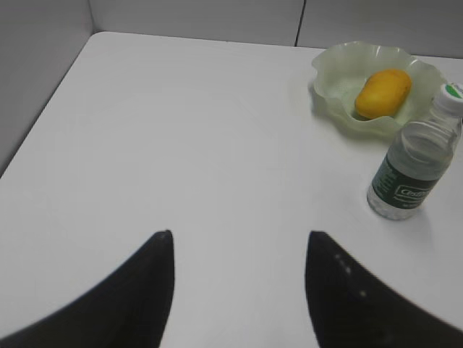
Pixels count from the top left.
the bottle ahead of fingertips along the gripper's pointing direction ... 24 cm
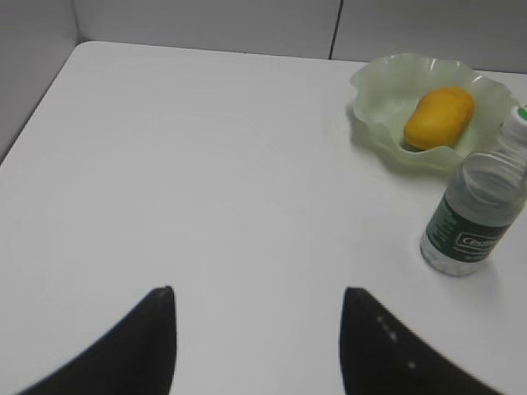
the bottle near <486, 193> ahead of fingertips along the gripper's pointing direction ... 24 cm
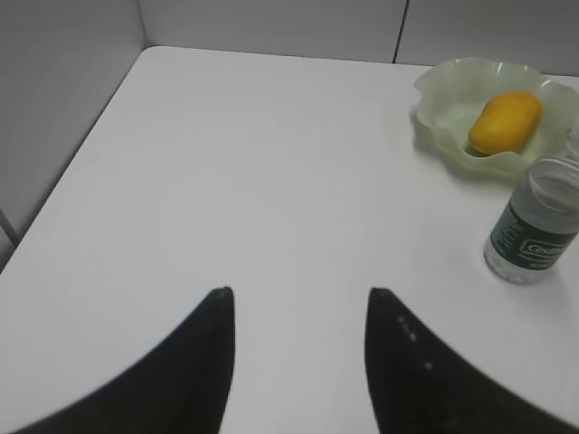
the bottle near <537, 225> ahead of fingertips along the gripper's pointing direction ... 24 cm
